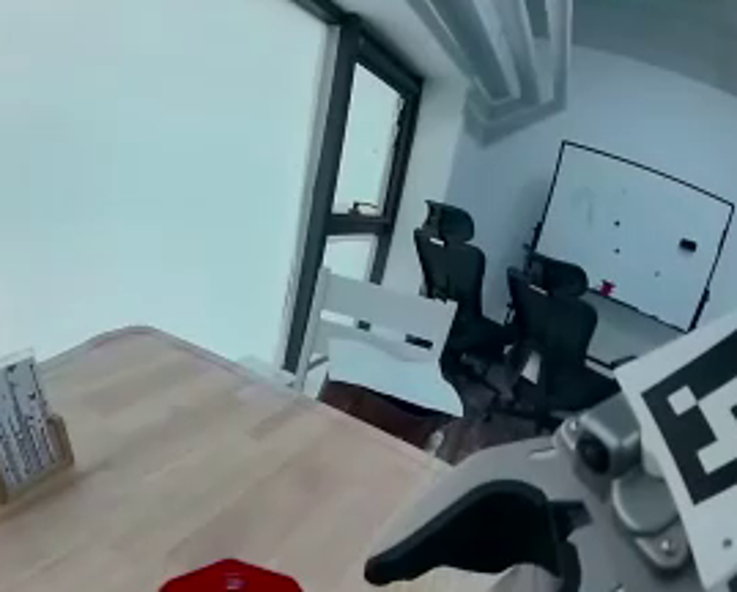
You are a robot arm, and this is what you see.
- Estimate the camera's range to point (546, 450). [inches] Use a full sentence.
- Measured from the camera, point (546, 450) is 7.9in away.
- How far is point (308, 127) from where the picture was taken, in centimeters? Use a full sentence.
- Seen from the camera, point (308, 127) lies at a depth of 174.7cm.
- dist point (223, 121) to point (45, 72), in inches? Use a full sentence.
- Taking depth into account, point (223, 121) and point (45, 72) are 24.1in apart.
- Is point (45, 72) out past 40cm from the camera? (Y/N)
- Y
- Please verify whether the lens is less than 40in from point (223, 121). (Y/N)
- N
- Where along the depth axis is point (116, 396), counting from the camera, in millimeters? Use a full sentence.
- Measured from the camera, point (116, 396) is 510mm away.
